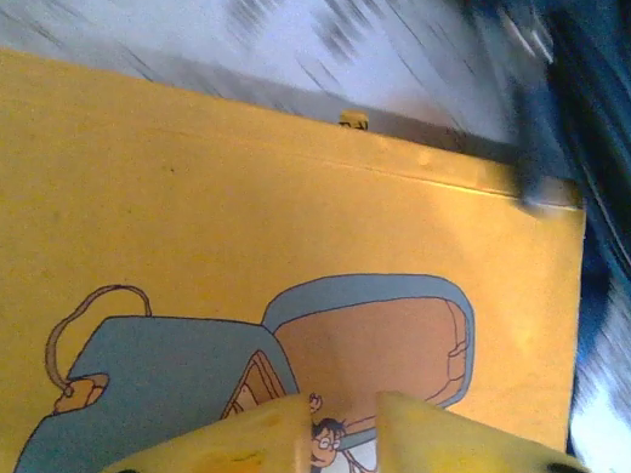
How much is the distance from the point at <288, 13> to the point at <500, 178>? In centimeters, please. Reply in plain English.
Somewhere around 6.3 cm.
farther from camera: the point at <249, 137> or the point at <500, 178>? Reply in plain English.
The point at <500, 178>, by depth.
In this picture, how far from the camera is the point at <490, 223>? In centimeters, please. Reply in plain English.
Looks like 11.4 cm.
Determine the distance from the point at <327, 195> to the point at <303, 308>. In centimeters, please. Reply in plain English.
2.4 cm
Less than 5 cm from the camera: is that where the point at <288, 13> is? Yes or no?
No.
What is the depth value of the point at <327, 195>? In centimeters, please. Reply in plain English.
Its depth is about 9.9 cm.
What's the spatial distance between the point at <249, 137> and the point at <507, 385>? In centimeters, please. Reply in plain English.
It's about 8.7 cm.
From the camera, how far is the point at <507, 385>? In centimeters, please. Reply in plain English.
11.7 cm or so.
